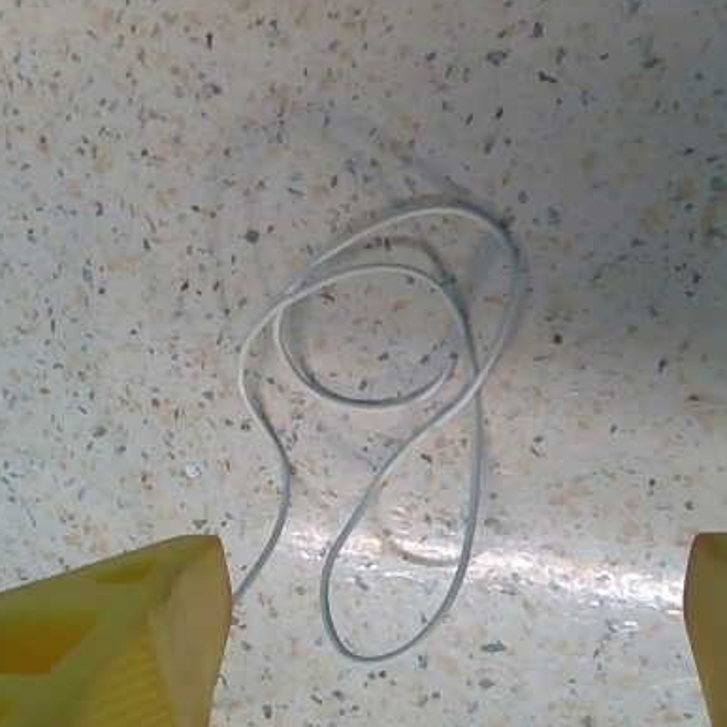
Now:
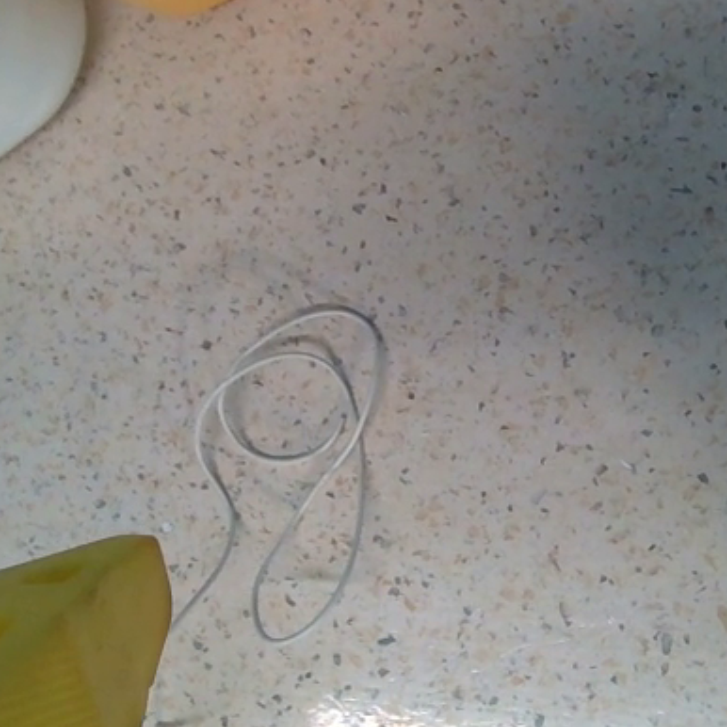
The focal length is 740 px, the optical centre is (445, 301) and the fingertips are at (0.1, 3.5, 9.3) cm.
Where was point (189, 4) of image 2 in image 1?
out of view
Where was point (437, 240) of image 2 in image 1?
[619, 118]
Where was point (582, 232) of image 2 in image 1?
out of view
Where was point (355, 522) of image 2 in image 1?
[460, 498]
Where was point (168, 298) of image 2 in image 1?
[195, 163]
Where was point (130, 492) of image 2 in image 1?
[140, 421]
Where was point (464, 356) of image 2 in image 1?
[643, 293]
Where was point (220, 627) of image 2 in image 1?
[264, 603]
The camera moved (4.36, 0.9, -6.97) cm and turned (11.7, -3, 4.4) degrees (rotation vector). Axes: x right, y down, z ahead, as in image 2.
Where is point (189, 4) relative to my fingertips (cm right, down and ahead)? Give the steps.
Match in image 1: out of view, so can't triangulate
Depth ~ 24.6 cm
Right of the camera ~ -8.6 cm
Down from the camera ~ -10.0 cm
Offset = (right, down, depth) - fingertips = (-8.6, -10.0, 24.6) - (0.1, 3.5, 9.3) = (-8.7, -13.5, 15.3) cm
Is that point where the fingertips would close? no
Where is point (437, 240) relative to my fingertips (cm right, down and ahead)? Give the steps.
Match in image 1: (619, 118)
Lens distortion: small
Without the rotation = (619, 118) rotated by (-11.7, 3, -4.4) degrees = (646, 257)
Disparity in x = 646 - 437 = 209 px
Pixels from centre = 646 - 445 = 201 px
Depth = (focal length * move right - pixels from centre * move ahead) / disparity = (740 * 4.36 - 201 * (-6.97)) / 209 = (3226.4 - (-1400.97)) / 209 = 4627.37 / 209 = 22.1 cm
Right of the camera = (x - centre x) * depth / focal length = (437 - 445) * 22.1 / 740 = -0.2 cm
Down from the camera = (y - centre y) * depth / focal length = (240 - 301) * 22.1 / 740 = -1.8 cm
Offset = (right, down, depth) - fingertips = (-0.2, -1.8, 22.1) - (0.1, 3.5, 9.3) = (-0.3, -5.3, 12.8) cm
Is that point where the fingertips would close? no
